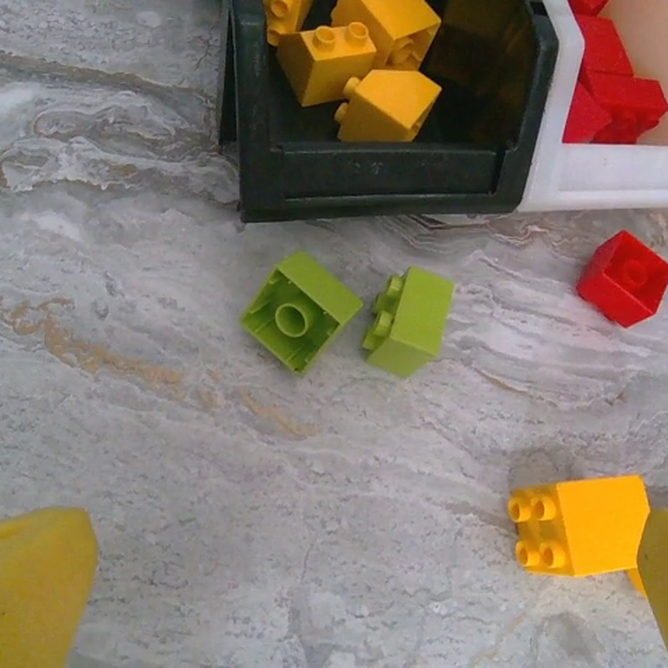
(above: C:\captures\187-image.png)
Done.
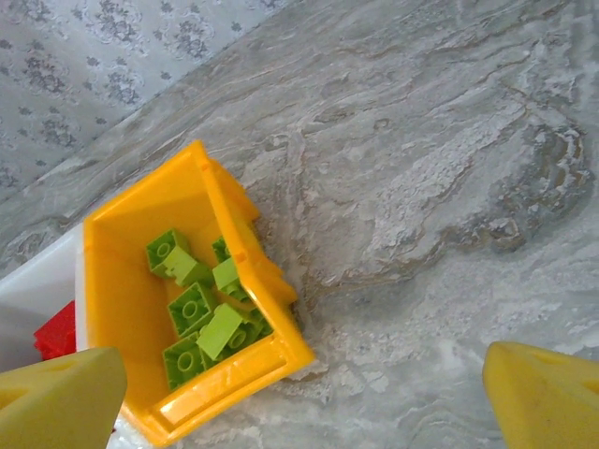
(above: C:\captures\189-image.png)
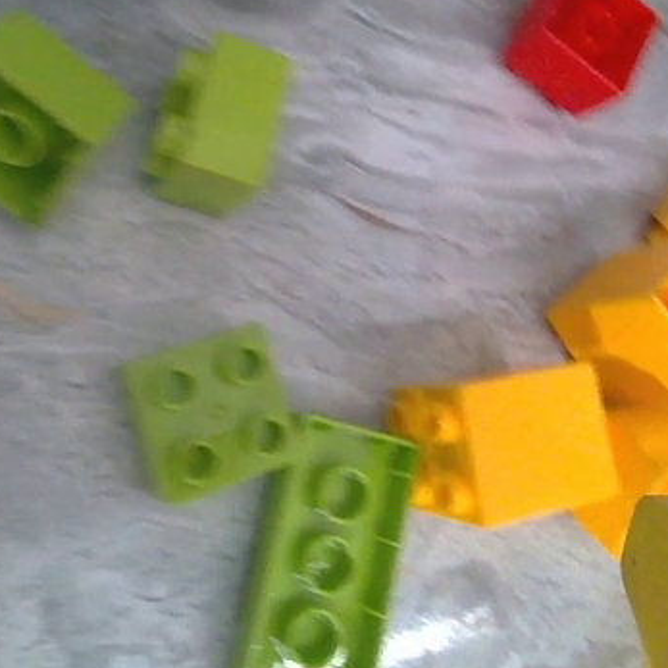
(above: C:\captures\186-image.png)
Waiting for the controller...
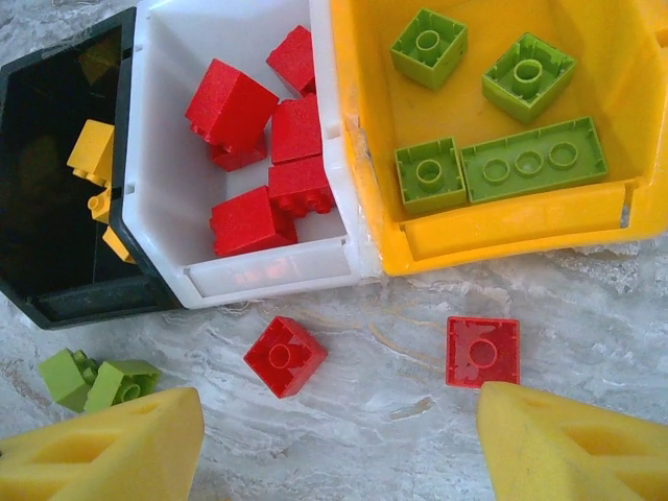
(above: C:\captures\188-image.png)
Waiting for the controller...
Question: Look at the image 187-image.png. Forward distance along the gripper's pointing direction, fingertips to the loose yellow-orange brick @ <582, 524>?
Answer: 3.0 inches

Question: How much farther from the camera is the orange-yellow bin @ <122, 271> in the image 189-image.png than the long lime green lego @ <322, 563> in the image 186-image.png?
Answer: 4.5 inches

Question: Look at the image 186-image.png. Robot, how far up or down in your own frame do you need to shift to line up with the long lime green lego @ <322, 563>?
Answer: Down: 2.7 inches

